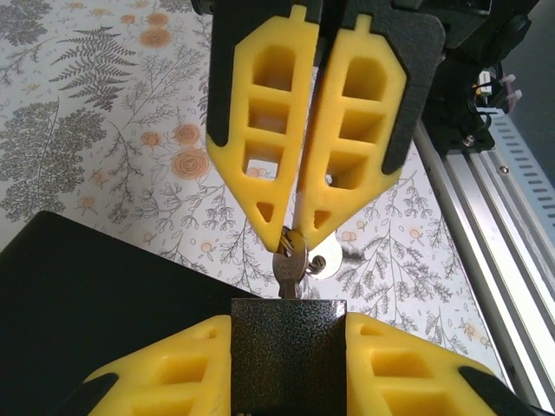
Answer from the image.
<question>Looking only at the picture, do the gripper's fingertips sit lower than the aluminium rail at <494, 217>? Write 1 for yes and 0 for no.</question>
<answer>1.</answer>
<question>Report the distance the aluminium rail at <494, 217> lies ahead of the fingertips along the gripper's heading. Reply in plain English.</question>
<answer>Ignoring sideways offset, the aluminium rail at <494, 217> is ahead of the fingertips along the approach axis by 24.6 cm.</answer>
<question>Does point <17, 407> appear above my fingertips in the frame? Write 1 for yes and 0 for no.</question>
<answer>0.</answer>
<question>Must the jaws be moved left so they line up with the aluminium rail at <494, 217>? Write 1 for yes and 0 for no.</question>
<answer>0</answer>
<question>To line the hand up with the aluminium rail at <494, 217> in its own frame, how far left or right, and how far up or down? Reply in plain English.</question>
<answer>In the gripper frame, pointing the fingers straight at the aluminium rail at <494, 217> calls for a shift of 22.4 cm to the right and 9.1 cm down.</answer>
